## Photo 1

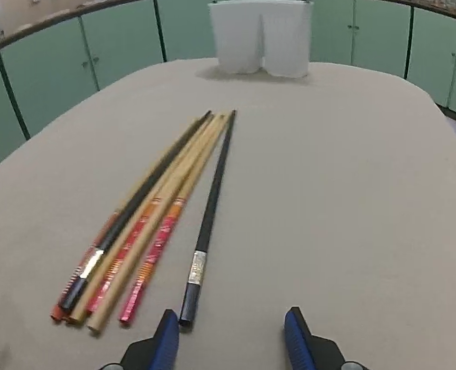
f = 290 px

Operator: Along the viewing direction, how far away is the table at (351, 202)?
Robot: 181mm
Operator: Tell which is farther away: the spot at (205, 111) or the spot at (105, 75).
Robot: the spot at (105, 75)
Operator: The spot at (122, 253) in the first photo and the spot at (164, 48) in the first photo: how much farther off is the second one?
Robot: 1395mm
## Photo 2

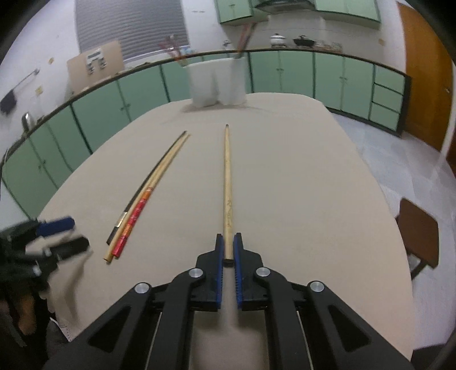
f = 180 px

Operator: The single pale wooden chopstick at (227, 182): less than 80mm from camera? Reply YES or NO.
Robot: NO
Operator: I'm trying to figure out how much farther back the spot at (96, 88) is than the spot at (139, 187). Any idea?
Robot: 692mm
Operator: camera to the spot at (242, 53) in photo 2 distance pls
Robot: 297mm
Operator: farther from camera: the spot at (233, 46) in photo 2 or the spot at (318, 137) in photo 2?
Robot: the spot at (233, 46) in photo 2
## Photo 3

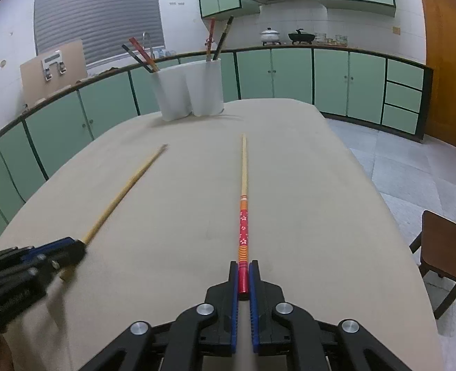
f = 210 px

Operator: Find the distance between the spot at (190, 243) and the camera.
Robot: 153mm
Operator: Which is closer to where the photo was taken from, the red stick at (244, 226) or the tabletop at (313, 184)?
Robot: the red stick
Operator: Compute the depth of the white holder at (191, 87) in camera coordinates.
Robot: 415mm
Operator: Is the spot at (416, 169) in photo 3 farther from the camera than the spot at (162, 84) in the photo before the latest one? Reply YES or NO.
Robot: NO
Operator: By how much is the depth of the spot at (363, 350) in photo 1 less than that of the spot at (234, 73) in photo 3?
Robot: 2236mm
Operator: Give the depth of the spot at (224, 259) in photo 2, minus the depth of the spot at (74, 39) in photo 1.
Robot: -1073mm
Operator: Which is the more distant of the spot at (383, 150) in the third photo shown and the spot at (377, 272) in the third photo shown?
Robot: the spot at (383, 150) in the third photo shown
